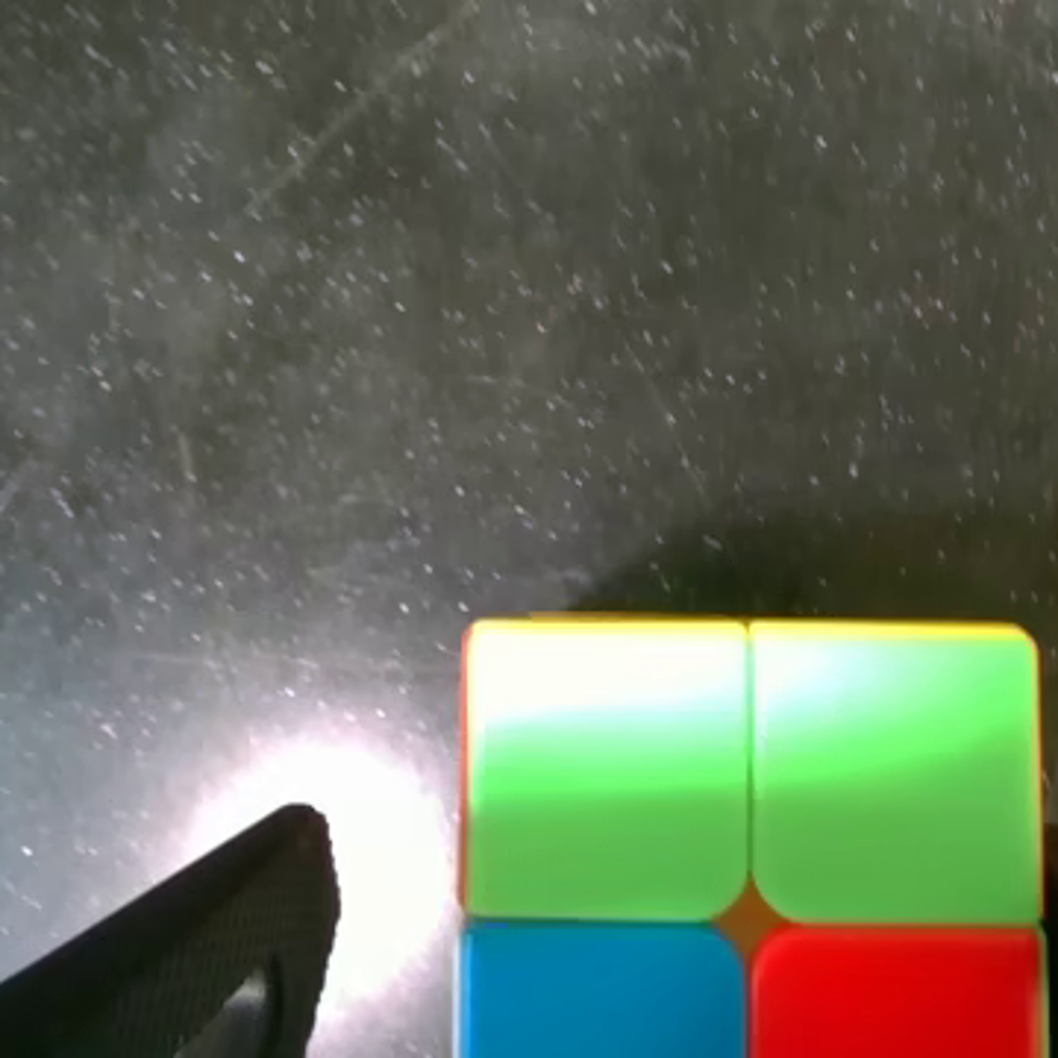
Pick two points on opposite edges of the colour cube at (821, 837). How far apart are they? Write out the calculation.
Actual size ~ 4.9 cm
Opposite edges: (462, 837), (1038, 837)
Apparent size = 1038 - 462 = 576 px
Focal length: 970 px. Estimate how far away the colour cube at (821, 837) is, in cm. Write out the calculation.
Depth = focal length * actual size / apparent size = 970 * 4.9 / 576 = 8.3 cm
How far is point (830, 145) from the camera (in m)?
0.138
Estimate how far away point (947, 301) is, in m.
0.135
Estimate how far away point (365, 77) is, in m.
0.141
